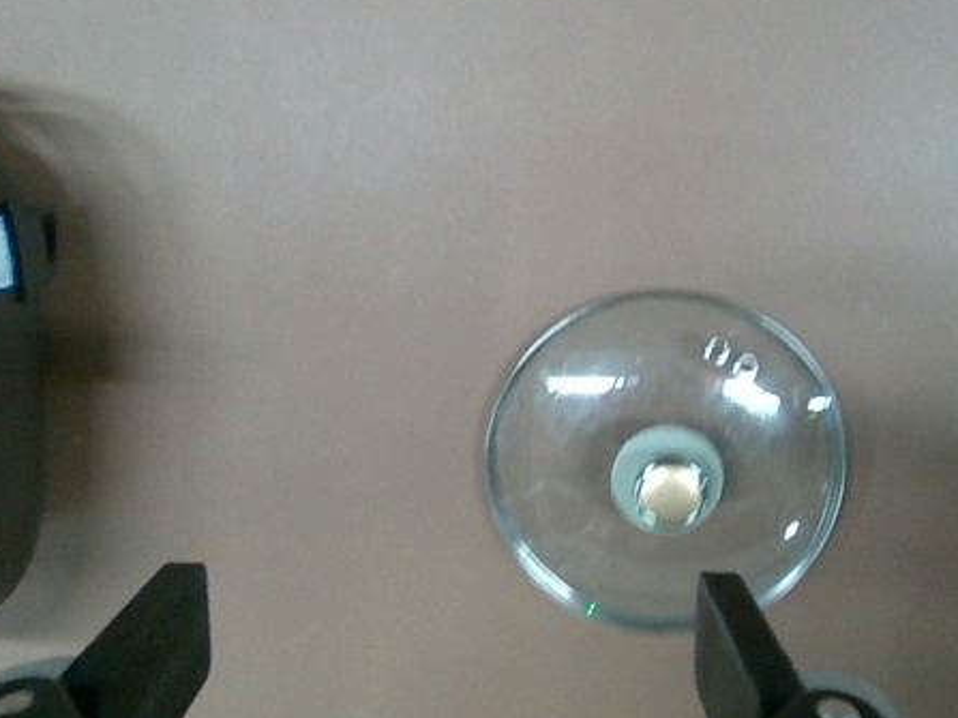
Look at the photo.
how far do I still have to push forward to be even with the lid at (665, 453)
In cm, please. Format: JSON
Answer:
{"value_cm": 35}
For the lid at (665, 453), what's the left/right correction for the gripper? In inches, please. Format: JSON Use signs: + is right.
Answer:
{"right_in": 4}
